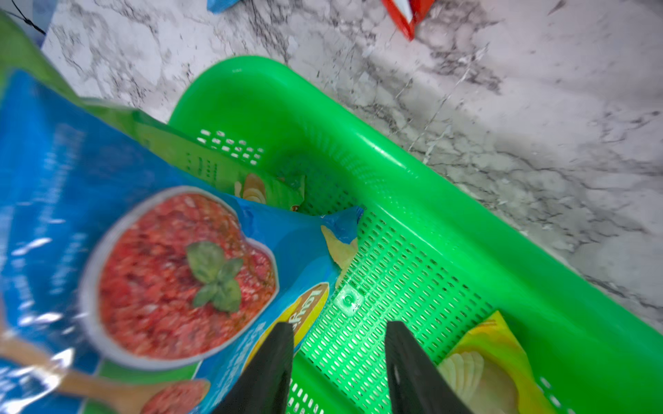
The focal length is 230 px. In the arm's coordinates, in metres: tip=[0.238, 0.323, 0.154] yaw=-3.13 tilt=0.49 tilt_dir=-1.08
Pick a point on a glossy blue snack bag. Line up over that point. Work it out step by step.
Glossy blue snack bag: at (155, 272)
Where the gripper would land: (368, 255)
Gap right in the picture ≈ -0.051 m
Gap up in the picture ≈ 0.031 m, after correcting for the viewing angle (in raw pixels, the point is below the landing spot)
Picture right, in the arm's axes = (cos(yaw), sin(yaw)) = (cos(-3.13), sin(-3.13)) = (-1.000, -0.012)
Picture up, in the arm's axes = (-sin(yaw), cos(yaw)) = (0.012, -1.000)
Move = gap right * picture right + gap up * picture up = -0.051 * (-1.000, -0.012) + 0.031 * (0.012, -1.000) = (0.051, -0.030) m
New position = tip + move = (0.238, 0.323) + (0.051, -0.030) = (0.289, 0.293) m
Distance to move = sqrt(0.051^2 + (-0.030)^2) = 0.059 m
Lined up to begin with (within 0.02 m)? 0.059 >= 0.02, so no
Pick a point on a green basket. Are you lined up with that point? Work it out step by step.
Green basket: at (443, 266)
Where the gripper would land: (368, 255)
Gap right in the picture ≈ 0.070 m
Gap up in the picture ≈ -0.005 m
Picture right, in the arm's axes = (cos(yaw), sin(yaw)) = (cos(-3.13), sin(-3.13)) = (-1.000, -0.012)
Picture up, in the arm's axes = (-sin(yaw), cos(yaw)) = (0.012, -1.000)
Move = gap right * picture right + gap up * picture up = 0.070 * (-1.000, -0.012) + (-0.005) * (0.012, -1.000) = (-0.070, 0.004) m
New position = tip + move = (0.238, 0.323) + (-0.070, 0.004) = (0.168, 0.327) m
Distance to move = sqrt((-0.070)^2 + 0.004^2) = 0.070 m
Lined up (within 0.02 m)? 0.070 >= 0.02, so no
